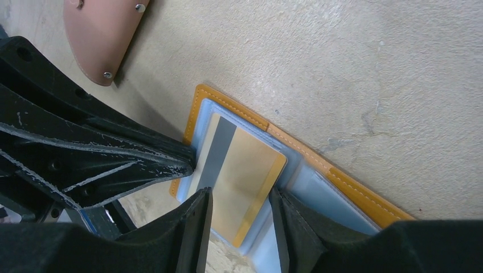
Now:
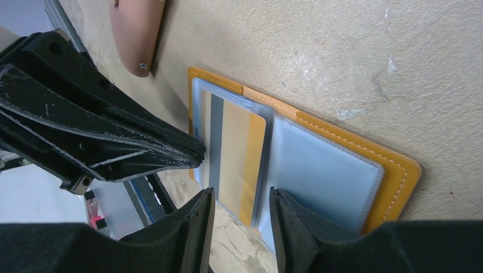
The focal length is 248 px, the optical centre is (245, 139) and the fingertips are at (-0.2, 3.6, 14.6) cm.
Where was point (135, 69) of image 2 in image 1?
[98, 77]
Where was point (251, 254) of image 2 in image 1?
[227, 269]
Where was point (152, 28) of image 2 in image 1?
[124, 38]
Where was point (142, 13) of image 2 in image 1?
[115, 21]
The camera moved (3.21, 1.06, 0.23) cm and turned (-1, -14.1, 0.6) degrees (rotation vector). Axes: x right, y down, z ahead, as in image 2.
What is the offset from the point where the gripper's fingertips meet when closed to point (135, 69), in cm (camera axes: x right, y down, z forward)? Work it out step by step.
Same point in image 1: (98, 77)
Lens distortion: small
Without the rotation = (98, 77) rotated by (1, 14.1, -0.6) degrees = (170, 80)
Disparity in x = 170 − 135 = 35 px
Pixels from centre = 170 − 245 = -75 px
Depth = (focal length × move right − pixels from centre × move ahead) / disparity = (248 × 3.21 − (-75) × 0.23) / 35 = (796.08 − (-17.25)) / 35 = 813.33 / 35 = 23.2 cm
Right of the camera = (x − centre x) × depth / focal length = (135 − 245) × 23.2 / 248 = -10.3 cm
Down from the camera = (y − centre y) × depth / focal length = (69 − 139) × 23.2 / 248 = -6.5 cm
From the fingertips = (right, down, depth) − fingertips = (-10.3, -6.5, 23.2) − (-0.2, 3.6, 14.6) = (-10.1, -10.1, 8.6) cm
If I closed now, would that point be between the fingertips? no
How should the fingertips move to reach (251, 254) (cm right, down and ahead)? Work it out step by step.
Same point in image 1: (227, 269)
Lens distortion: small
Without the rotation = (227, 269) rotated by (1, 14.1, -0.6) degrees = (290, 265)
Disparity in x = 290 − 251 = 39 px
Pixels from centre = 290 − 245 = 45 px
Depth = (focal length × move right − pixels from centre × move ahead) / disparity = (248 × 3.21 − 45 × 0.23) / 39 = (796.08 − 10.35) / 39 = 785.73 / 39 = 20.1 cm
Right of the camera = (x − centre x) × depth / focal length = (251 − 245) × 20.1 / 248 = 0.5 cm
Down from the camera = (y − centre y) × depth / focal length = (254 − 139) × 20.1 / 248 = 9.3 cm
From the fingertips = (right, down, depth) − fingertips = (0.5, 9.3, 20.1) − (-0.2, 3.6, 14.6) = (0.7, 5.7, 5.5) cm
If I closed now, would that point be between the fingertips? no
